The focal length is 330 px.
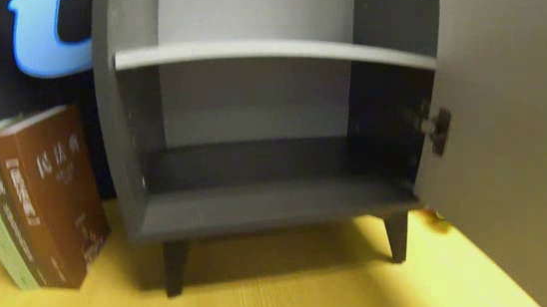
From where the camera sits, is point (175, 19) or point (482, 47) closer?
point (482, 47)

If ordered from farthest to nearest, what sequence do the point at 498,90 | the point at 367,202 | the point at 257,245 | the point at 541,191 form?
the point at 257,245, the point at 367,202, the point at 498,90, the point at 541,191

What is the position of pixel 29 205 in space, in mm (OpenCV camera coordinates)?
(-318, 51, 323)

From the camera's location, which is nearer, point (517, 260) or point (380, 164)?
point (517, 260)

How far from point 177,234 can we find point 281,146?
0.991 ft

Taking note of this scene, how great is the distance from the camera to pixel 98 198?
19.99 inches

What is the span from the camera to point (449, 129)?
32.0 cm

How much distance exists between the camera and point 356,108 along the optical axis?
22.54 inches

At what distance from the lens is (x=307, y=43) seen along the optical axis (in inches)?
11.78

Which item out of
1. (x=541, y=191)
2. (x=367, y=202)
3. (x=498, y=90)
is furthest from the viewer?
(x=367, y=202)

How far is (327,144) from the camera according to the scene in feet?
1.921

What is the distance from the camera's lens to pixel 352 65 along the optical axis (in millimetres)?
582

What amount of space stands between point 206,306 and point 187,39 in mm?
491

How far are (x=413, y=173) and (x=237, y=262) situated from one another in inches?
11.47

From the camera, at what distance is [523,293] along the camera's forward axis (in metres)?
0.331

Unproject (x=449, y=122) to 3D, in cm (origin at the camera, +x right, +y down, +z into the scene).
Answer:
(19.3, -5.1, 31.9)

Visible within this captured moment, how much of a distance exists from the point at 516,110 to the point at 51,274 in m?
0.620

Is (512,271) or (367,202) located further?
(367,202)

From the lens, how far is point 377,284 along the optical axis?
384mm

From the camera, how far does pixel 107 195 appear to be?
66.9cm

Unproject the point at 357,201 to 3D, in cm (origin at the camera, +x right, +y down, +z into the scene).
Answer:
(10.2, 6.4, 37.1)

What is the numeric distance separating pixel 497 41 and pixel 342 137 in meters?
0.412

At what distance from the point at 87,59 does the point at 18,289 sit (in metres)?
0.528
